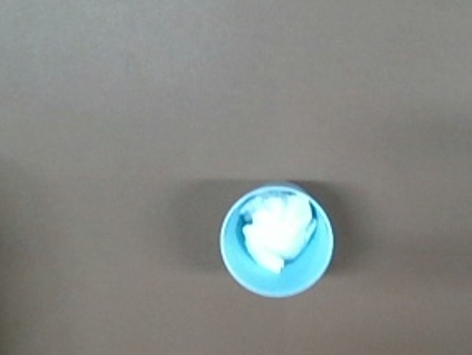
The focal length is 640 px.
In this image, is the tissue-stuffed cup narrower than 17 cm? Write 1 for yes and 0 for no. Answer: 1
